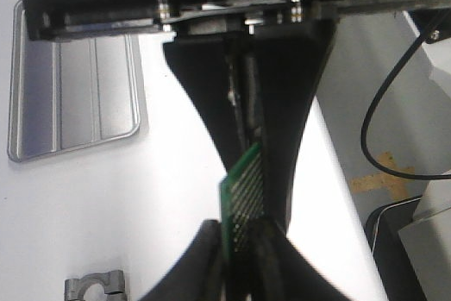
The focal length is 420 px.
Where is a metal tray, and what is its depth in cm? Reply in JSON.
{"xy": [77, 90], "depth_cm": 47.5}
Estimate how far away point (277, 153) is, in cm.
13.3
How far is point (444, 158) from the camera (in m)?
1.149
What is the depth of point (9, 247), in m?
0.411
